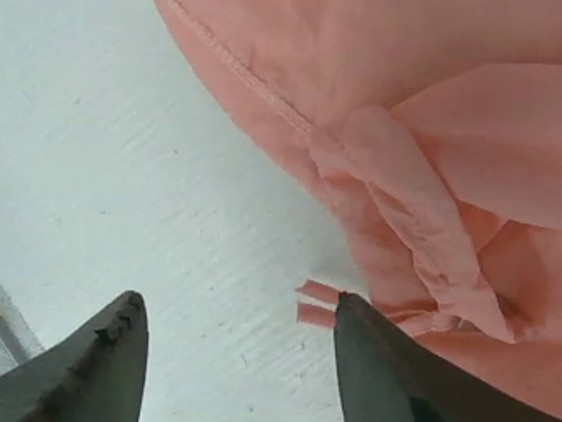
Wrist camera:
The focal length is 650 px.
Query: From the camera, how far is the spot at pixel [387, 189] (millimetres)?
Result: 206 millimeters
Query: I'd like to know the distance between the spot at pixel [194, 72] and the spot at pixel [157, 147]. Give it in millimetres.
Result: 34 millimeters
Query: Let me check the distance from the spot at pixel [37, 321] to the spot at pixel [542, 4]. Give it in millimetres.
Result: 240 millimeters
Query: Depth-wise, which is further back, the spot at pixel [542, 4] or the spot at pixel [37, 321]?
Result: the spot at pixel [37, 321]
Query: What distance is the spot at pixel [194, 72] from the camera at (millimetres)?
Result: 257 millimeters
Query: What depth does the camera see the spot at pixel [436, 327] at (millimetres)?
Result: 232 millimeters
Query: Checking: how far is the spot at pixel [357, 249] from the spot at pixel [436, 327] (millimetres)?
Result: 39 millimeters
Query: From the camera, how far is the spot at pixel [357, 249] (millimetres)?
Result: 236 millimeters
